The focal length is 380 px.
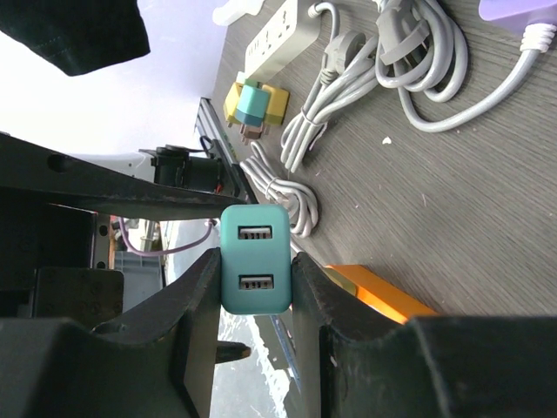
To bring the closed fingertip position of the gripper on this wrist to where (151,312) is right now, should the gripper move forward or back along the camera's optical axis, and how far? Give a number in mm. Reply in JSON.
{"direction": "back", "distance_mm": 65}

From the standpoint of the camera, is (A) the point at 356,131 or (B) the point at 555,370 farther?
(A) the point at 356,131

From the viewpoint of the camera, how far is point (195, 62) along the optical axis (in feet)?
2.847

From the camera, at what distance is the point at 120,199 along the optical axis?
6.01 inches

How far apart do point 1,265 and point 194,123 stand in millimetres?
852

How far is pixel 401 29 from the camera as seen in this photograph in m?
0.245

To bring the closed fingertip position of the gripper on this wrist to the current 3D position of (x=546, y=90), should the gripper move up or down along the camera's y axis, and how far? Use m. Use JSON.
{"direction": "up", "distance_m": 0.082}

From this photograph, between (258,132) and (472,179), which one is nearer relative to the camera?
(472,179)

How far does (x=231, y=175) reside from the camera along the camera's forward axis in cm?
64.7

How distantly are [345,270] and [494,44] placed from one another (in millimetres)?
183

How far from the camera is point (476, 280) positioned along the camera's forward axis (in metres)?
0.228

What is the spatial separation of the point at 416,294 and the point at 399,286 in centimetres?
1.7

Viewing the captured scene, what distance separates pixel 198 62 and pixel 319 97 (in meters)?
0.633

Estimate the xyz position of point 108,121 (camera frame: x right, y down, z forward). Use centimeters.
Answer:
(-40.6, -20.9, 88.1)

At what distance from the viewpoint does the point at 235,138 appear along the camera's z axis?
670mm

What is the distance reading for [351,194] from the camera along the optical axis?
34.7cm

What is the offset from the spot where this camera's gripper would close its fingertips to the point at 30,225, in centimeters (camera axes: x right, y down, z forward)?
(-9.6, -1.3, 0.6)

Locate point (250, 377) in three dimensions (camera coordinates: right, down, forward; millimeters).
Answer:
(-39, 232, 513)

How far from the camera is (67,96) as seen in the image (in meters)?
0.819

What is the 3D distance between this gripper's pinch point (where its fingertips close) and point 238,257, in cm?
1.6

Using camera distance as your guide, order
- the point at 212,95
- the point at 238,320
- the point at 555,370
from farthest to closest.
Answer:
the point at 212,95 > the point at 238,320 > the point at 555,370

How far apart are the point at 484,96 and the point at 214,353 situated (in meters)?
0.216

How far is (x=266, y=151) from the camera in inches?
21.16

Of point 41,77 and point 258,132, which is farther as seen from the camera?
point 41,77

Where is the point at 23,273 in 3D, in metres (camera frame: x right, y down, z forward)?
(-0.105, 0.027, 0.150)

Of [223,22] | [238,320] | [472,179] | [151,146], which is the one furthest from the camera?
[151,146]

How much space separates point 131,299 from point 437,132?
120.7cm
